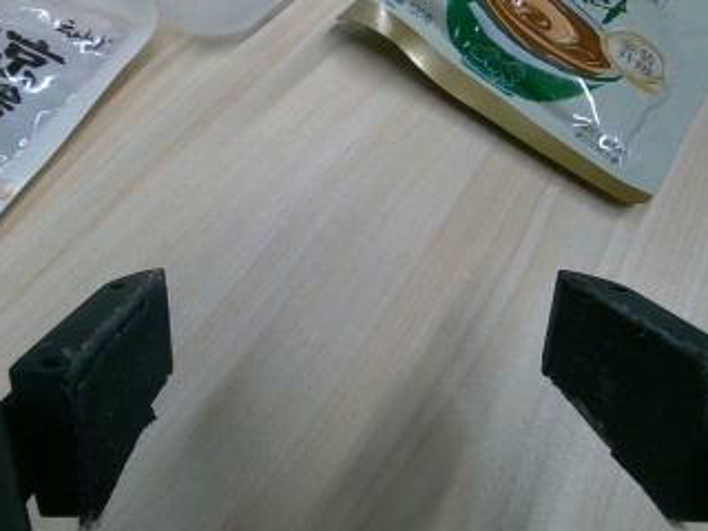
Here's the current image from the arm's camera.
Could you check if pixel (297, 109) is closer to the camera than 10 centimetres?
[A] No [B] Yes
A

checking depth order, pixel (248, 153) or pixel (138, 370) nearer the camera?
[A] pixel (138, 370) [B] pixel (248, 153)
A

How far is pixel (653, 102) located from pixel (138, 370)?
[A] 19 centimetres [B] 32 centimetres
A

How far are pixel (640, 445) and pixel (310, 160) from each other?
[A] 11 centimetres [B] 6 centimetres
A

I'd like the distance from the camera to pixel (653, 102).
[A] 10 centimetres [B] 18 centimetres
B

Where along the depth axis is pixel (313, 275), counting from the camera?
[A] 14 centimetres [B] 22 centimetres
A

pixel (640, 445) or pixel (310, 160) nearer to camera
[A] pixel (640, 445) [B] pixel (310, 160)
A

